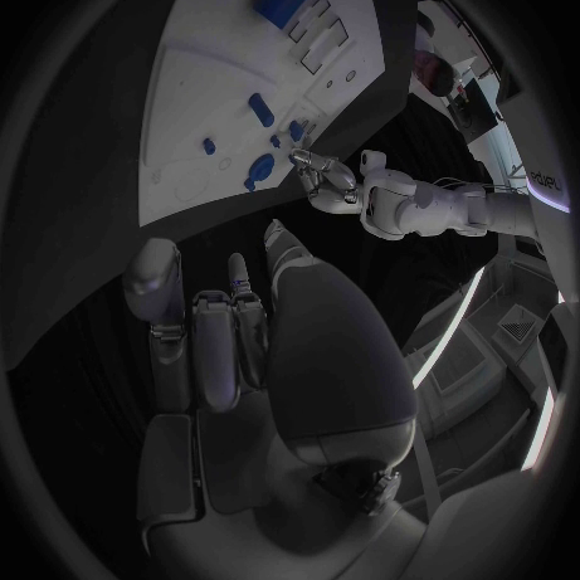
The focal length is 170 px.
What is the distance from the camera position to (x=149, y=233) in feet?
0.763

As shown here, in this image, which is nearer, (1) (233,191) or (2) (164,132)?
(2) (164,132)

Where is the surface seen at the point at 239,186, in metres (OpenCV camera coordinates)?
(-0.110, -0.183, 0.336)

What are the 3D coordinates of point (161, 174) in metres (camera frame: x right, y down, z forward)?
(-0.165, -0.121, 0.160)

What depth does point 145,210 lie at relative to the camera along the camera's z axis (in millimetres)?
183

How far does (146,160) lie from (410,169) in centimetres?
145.9

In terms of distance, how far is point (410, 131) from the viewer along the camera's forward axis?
2.752ft

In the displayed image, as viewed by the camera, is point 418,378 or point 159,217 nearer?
point 159,217

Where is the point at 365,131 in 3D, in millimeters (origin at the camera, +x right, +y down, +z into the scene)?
(284, -465, 484)

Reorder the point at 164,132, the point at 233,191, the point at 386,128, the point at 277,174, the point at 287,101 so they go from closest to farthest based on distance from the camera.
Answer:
the point at 164,132 < the point at 287,101 < the point at 233,191 < the point at 277,174 < the point at 386,128

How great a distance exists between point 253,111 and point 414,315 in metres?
1.337

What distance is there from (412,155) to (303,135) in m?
1.235

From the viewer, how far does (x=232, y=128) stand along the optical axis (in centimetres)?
17.3

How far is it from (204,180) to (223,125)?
102 millimetres

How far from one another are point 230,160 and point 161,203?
127mm

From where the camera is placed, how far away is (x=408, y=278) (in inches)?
37.45

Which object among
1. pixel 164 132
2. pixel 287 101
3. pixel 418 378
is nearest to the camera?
pixel 164 132

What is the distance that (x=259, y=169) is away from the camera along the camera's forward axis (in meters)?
0.308

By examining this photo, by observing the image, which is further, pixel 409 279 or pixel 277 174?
pixel 409 279

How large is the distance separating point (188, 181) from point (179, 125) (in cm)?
10.5

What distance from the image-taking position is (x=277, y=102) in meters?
0.190

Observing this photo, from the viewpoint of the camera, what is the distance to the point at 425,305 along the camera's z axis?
41.46 inches

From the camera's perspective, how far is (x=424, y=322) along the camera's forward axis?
2283mm
